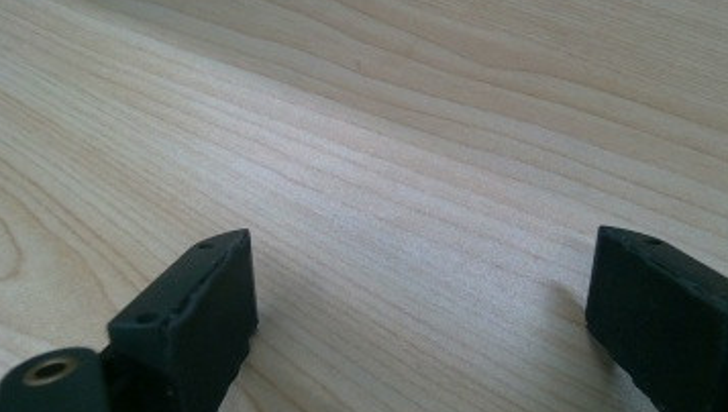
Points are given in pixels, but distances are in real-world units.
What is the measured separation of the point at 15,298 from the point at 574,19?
19.3cm

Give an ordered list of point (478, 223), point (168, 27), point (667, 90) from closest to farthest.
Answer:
point (478, 223) < point (667, 90) < point (168, 27)

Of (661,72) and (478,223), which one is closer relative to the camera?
(478,223)

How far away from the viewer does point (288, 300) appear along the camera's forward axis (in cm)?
10.9

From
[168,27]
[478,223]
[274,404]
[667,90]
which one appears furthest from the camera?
[168,27]

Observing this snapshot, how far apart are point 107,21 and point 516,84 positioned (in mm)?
149

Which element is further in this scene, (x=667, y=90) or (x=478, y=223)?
(x=667, y=90)

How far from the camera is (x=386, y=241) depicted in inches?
4.59

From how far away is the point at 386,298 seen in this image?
108 millimetres

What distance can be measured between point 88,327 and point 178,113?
0.224 feet

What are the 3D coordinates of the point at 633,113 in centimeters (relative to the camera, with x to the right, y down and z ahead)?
(8.5, -2.9, 13.6)

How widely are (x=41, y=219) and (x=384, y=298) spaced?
0.097 metres

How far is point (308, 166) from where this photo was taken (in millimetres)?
130

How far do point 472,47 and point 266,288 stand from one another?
10.6 cm

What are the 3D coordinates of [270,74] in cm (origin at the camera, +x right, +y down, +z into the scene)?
(-3.1, -4.4, 15.0)

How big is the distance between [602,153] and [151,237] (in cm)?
13.0

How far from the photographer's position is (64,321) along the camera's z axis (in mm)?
109

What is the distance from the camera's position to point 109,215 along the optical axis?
0.124m

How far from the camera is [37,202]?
0.127 metres

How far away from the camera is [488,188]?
0.406 ft

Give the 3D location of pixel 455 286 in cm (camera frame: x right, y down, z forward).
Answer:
(2.3, 2.0, 10.9)

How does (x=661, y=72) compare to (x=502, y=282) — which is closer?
(x=502, y=282)

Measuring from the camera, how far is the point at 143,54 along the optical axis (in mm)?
158
